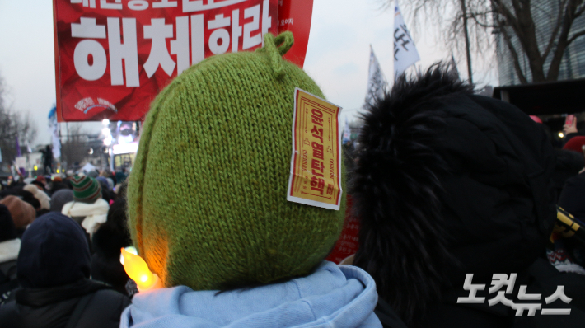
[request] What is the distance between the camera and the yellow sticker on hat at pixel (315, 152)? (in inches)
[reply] The depth of the yellow sticker on hat at pixel (315, 152) is 16.0 in.
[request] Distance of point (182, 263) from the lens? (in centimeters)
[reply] In camera coordinates, point (182, 263) has a depth of 38.3 cm.
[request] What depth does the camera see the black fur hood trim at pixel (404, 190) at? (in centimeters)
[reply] The distance from the camera to the black fur hood trim at pixel (404, 190) is 53.1 cm.
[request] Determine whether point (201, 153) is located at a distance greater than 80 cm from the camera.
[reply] No
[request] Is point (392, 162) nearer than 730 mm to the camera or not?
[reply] Yes
